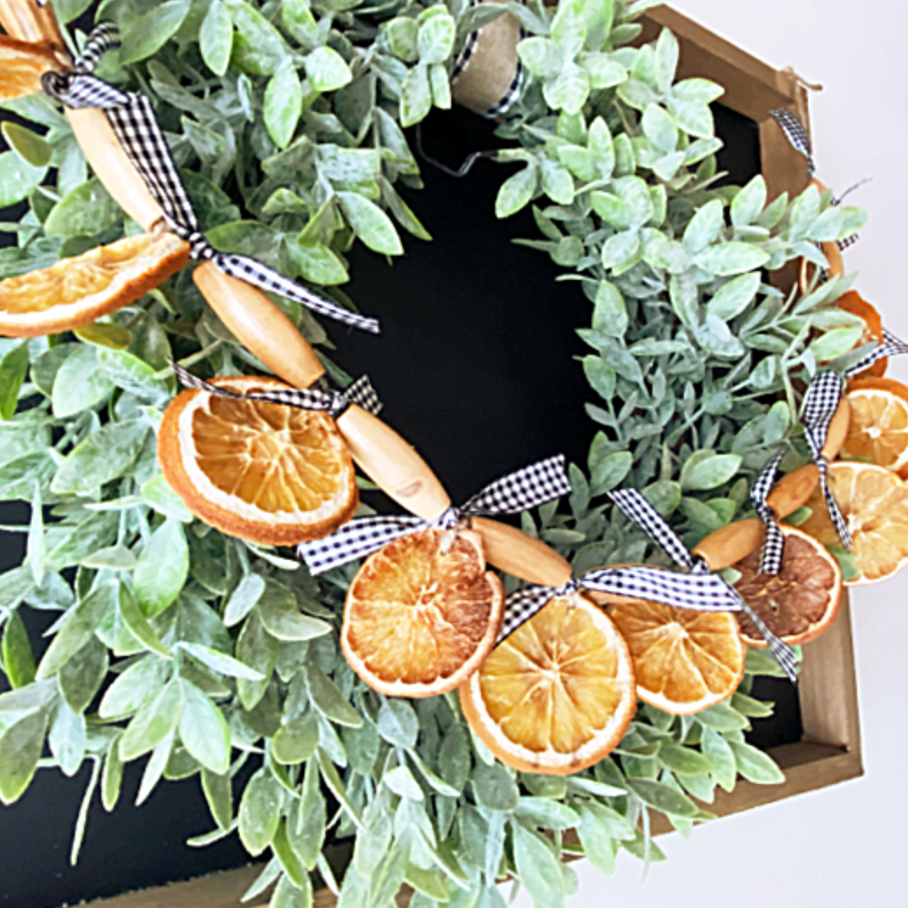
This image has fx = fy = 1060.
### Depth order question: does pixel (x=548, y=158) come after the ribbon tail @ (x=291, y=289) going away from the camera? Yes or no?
Yes.

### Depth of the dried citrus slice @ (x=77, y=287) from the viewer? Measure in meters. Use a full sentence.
The dried citrus slice @ (x=77, y=287) has a depth from the camera of 0.306 meters.

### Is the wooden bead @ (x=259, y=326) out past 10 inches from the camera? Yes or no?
Yes.

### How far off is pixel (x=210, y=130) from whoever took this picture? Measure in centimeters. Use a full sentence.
Pixel (x=210, y=130) sits 35.9 centimeters from the camera.

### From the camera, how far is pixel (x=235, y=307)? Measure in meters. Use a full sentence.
From where the picture was taken, pixel (x=235, y=307) is about 0.329 meters away.

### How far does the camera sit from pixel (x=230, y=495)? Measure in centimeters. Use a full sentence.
The distance between the lens and pixel (x=230, y=495) is 30.8 centimeters.

